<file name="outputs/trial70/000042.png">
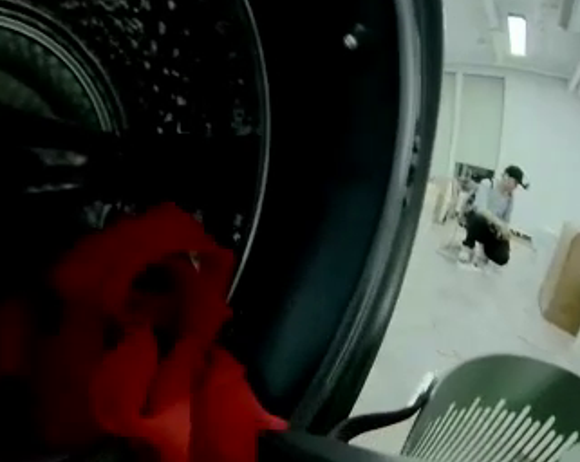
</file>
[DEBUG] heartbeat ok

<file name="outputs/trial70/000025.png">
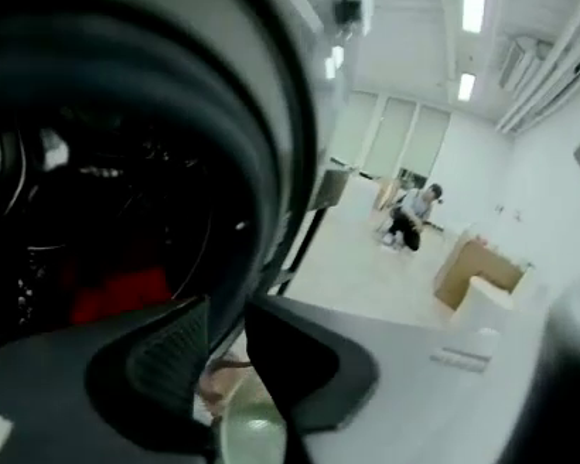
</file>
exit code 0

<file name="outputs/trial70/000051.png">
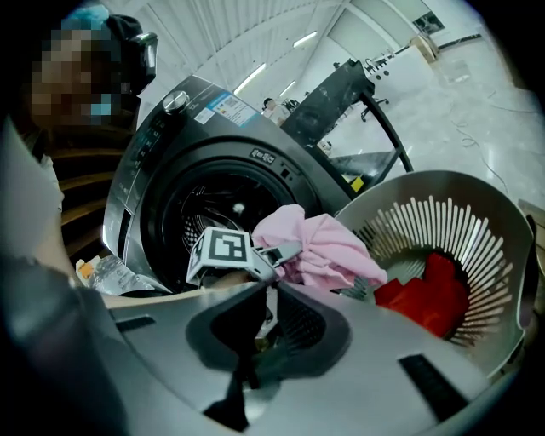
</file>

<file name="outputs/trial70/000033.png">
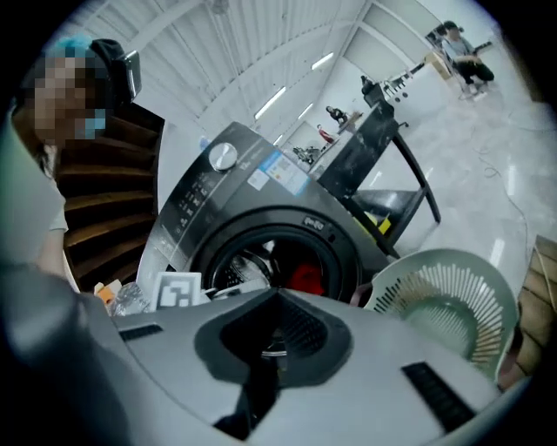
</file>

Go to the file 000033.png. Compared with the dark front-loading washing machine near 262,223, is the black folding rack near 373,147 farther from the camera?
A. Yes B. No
A
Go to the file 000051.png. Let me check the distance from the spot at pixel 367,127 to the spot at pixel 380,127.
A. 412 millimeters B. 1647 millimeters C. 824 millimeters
A
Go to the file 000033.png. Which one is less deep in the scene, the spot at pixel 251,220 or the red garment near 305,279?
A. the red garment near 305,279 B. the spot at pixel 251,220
B
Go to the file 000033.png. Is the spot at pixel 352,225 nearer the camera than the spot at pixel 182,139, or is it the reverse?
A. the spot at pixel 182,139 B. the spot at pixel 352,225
B
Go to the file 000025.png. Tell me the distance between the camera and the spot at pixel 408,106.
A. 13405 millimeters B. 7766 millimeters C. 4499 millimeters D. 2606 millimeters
C
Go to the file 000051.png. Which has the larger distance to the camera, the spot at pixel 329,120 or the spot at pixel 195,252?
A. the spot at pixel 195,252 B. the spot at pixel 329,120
B
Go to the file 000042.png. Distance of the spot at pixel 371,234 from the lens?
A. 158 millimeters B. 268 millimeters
A
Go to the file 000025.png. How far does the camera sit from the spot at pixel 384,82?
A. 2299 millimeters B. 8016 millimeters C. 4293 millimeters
C
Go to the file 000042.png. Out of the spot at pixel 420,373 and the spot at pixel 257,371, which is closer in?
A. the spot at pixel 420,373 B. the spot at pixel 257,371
B
